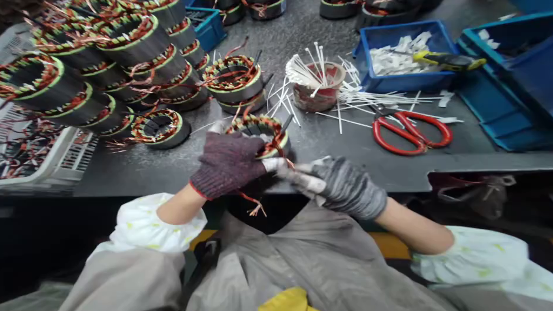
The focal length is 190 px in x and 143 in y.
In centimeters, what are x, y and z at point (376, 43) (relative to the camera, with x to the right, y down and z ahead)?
(23.7, -36.0, 48.2)

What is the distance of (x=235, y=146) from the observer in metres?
0.239

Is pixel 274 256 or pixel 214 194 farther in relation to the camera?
pixel 274 256

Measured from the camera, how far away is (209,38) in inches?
19.99

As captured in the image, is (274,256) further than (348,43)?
No

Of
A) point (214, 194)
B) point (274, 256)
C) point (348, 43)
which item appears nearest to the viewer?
point (214, 194)

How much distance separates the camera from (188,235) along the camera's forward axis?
261mm

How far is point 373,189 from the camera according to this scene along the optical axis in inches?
11.87

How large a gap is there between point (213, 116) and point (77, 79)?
10.56 inches

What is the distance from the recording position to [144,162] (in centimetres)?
38.9

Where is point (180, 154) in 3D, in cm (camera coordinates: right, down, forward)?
(-21.8, -0.1, 39.3)

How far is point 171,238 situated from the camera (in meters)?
0.239

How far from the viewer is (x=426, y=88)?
0.423 meters

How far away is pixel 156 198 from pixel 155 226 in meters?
0.073

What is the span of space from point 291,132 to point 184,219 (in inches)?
11.23

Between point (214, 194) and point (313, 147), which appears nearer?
point (214, 194)

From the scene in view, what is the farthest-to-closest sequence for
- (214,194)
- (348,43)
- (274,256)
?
(348,43), (274,256), (214,194)

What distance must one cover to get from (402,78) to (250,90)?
0.290 metres

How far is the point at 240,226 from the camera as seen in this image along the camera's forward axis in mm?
495

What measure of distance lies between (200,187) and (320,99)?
0.307 m

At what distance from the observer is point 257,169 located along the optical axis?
0.868ft

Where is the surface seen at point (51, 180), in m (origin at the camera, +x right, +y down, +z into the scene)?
(-0.610, 0.094, 0.412)

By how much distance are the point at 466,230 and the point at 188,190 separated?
1.295ft
